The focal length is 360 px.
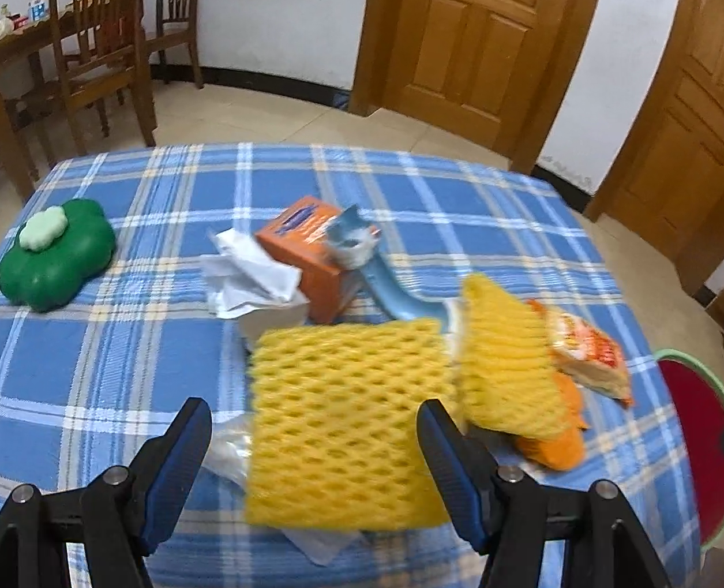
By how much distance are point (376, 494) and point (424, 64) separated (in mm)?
1976

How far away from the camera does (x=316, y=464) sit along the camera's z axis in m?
0.106

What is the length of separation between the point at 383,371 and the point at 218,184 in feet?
0.699

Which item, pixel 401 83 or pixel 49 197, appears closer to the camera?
pixel 49 197

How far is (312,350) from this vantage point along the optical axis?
0.131m

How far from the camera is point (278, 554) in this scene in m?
0.116

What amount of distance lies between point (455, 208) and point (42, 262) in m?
0.312

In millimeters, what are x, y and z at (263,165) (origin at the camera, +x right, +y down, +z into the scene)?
(-83, -112, 284)

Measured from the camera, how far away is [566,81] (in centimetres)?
117.1

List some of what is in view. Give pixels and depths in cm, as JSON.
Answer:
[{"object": "blue plaid-clothed worktop", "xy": [104, 368], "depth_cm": 14.9}, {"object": "torn blue wrapper", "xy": [369, 258], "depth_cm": 15.7}, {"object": "green flower-shaped container", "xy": [55, 255], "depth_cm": 15.6}, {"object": "orange carton", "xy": [308, 253], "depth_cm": 16.3}]

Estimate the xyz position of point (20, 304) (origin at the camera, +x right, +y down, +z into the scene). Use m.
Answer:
(-0.225, 0.003, 0.154)

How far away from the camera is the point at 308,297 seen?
17.6 centimetres

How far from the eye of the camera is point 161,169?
0.262 metres

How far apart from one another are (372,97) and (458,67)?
0.494 m

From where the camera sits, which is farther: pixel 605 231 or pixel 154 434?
pixel 605 231

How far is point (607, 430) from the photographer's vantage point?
0.181m

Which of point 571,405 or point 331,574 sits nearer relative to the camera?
point 331,574

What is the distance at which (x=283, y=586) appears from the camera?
107 millimetres
